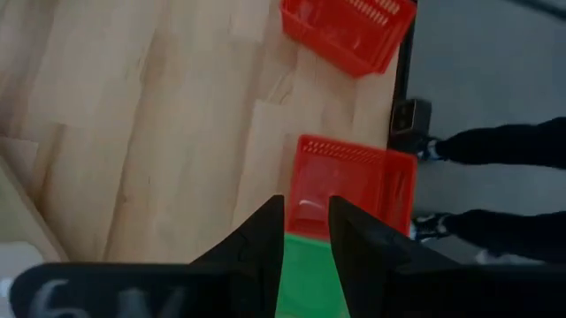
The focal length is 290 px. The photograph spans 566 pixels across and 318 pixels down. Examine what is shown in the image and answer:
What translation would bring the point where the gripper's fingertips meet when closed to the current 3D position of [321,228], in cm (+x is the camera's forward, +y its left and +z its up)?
(24.8, -3.5, -6.4)

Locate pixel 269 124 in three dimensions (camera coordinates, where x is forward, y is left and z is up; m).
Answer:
(0.382, 0.021, 0.049)

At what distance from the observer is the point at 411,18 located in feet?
1.239

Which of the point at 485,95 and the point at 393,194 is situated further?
the point at 485,95

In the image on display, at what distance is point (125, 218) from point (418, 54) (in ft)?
4.197

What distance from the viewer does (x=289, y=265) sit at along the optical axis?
0.367m

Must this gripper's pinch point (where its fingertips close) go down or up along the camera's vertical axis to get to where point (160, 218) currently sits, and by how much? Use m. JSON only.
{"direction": "down", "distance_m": 0.049}

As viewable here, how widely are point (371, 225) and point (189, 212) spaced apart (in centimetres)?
30.9

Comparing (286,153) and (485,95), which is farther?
(485,95)

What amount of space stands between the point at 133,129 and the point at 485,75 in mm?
1487

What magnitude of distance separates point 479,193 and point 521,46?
2.540ft

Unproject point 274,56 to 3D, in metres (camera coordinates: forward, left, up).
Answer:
(0.390, 0.014, 0.144)

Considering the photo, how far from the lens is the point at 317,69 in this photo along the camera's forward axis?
403 mm

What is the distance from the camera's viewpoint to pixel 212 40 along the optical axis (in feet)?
1.222

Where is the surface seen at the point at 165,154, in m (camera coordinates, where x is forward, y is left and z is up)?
(0.349, 0.146, 0.009)

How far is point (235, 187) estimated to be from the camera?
14.40 inches

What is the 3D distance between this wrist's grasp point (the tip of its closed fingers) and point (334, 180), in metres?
0.285

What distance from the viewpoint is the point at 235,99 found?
37.4 centimetres

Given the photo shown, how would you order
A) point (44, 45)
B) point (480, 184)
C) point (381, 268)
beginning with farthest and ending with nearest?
1. point (480, 184)
2. point (44, 45)
3. point (381, 268)

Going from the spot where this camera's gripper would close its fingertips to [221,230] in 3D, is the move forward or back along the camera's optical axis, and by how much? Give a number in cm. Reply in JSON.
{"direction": "forward", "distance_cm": 24.8}

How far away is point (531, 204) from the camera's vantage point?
1217mm

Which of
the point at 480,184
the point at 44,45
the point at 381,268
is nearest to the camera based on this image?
the point at 381,268

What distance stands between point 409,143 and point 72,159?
41.9cm

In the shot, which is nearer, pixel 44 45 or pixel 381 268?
pixel 381 268

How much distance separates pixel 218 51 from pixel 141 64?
9.6 cm

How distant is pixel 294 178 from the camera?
0.369 m

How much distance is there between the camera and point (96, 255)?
324 millimetres
